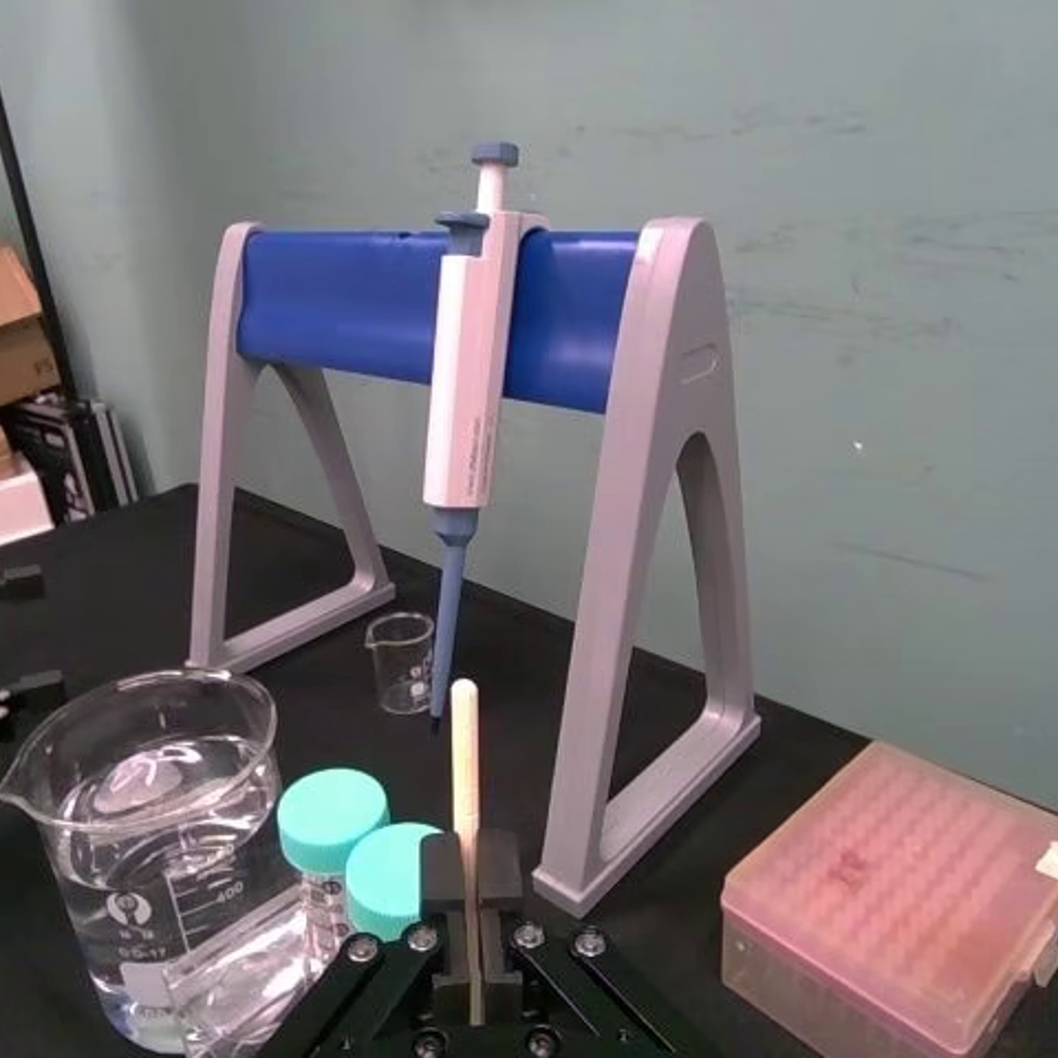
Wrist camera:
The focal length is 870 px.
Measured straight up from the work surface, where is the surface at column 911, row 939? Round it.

It's 5cm up.

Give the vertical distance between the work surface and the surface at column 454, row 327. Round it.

It's 24cm up.

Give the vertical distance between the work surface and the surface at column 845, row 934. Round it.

It's 5cm up.

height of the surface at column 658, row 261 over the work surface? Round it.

It's 26cm up.

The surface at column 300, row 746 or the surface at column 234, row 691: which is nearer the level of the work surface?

The surface at column 300, row 746 is lower.

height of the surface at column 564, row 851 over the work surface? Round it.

Its height is 3cm.

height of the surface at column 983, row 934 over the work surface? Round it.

It's 5cm up.

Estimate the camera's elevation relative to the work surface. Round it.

It's 30cm up.

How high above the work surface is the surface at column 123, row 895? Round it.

Its height is 8cm.

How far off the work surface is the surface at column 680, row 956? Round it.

Its height is 0cm.

